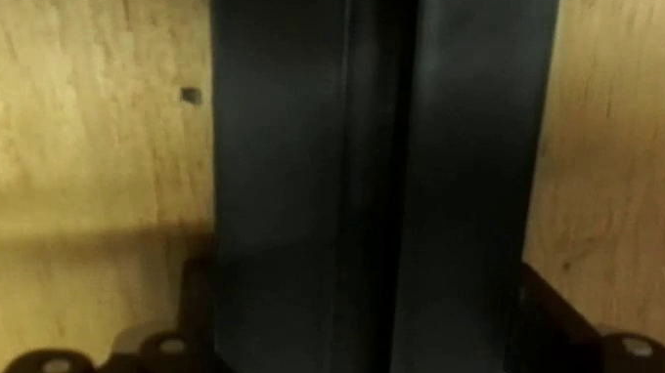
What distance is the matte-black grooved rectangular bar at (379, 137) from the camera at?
About 6.0 in

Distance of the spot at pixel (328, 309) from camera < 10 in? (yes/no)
Yes

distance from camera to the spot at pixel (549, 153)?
About 6.5 in

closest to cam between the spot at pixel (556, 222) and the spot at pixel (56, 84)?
The spot at pixel (56, 84)

